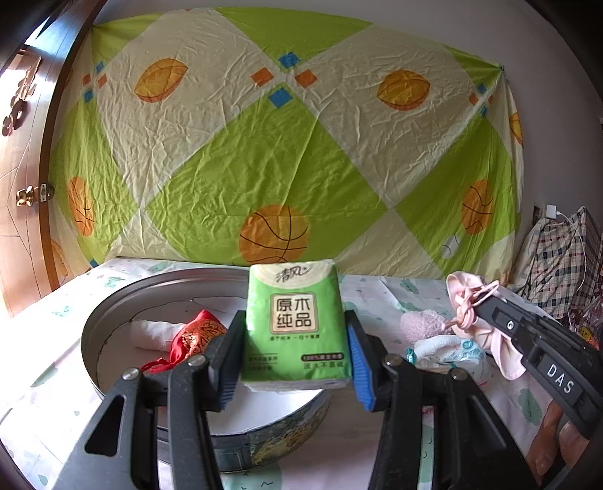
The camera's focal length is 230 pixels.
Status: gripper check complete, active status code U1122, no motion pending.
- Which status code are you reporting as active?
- The active status code is U1122.
- Depth estimate for the pink cloth near [467, 290], please. Reply in plain English.
- I'd estimate 13.5 cm.
- Roughly how much farther back than the round metal tin near [112, 328] is the spot at [433, 288]? Reply in plain English.
- Just about 27.9 cm.
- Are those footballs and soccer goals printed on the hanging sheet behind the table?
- No, basketballs and diamond shapes.
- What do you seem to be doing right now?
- I seem to be moving a packet held in the gripper to or from a round tin.
- i need the depth for the green tissue pack near [296, 324]
Reply in plain English.
- I'd say 10.2 cm.
- Taking the white cloth near [150, 334] as the reference, how far behind it is the spot at [274, 85] in depth? Reply in plain English.
- Estimated 16.6 cm.
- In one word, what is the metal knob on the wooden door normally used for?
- Opening
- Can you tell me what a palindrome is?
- A palindrome is a word or phrase that reads the same forwards and backwards, such as 'level'.
